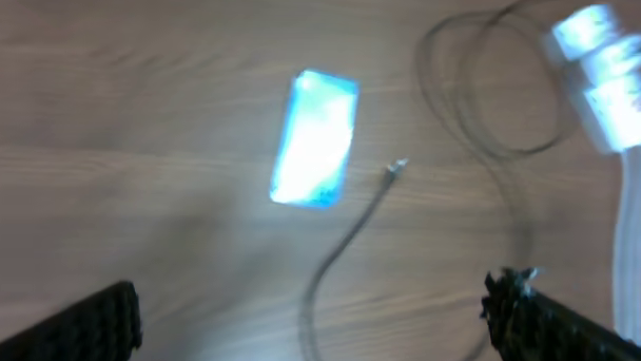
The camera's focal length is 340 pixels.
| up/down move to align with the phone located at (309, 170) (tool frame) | down by 4.1 inches |
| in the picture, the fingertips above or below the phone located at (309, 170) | below |
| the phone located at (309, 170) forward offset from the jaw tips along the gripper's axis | 12.2 inches |
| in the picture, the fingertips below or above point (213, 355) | above |
